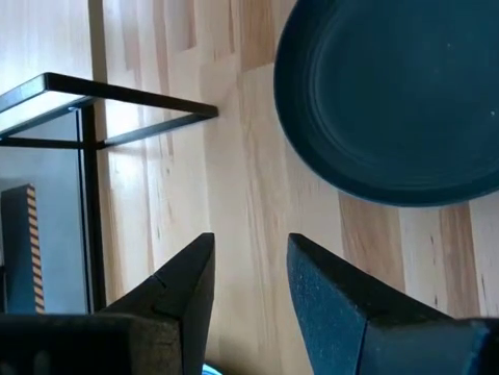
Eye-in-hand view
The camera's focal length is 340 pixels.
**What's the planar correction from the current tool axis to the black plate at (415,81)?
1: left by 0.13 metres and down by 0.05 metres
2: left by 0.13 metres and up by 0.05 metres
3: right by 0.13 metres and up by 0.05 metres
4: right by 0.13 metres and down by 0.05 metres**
3

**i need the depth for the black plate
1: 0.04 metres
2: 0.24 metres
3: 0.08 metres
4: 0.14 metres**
2

